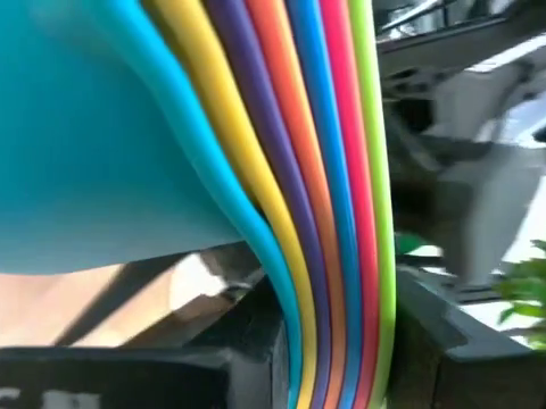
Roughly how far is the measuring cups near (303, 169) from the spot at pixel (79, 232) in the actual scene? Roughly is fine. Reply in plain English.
Approximately 5 cm.
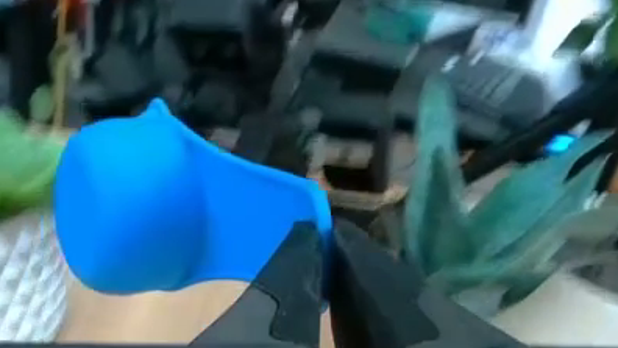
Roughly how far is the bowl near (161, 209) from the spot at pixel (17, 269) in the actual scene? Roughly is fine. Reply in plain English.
Approximately 25 cm.
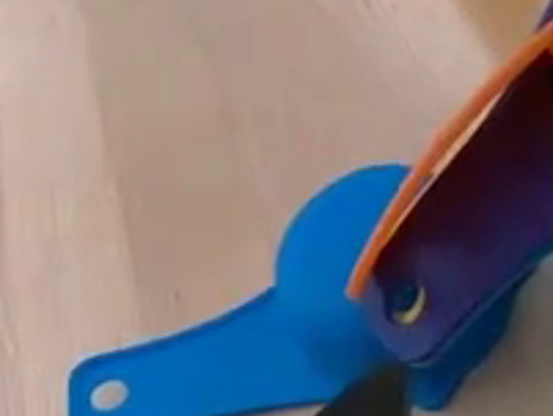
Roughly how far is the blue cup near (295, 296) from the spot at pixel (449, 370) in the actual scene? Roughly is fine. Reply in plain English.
Approximately 5 cm.
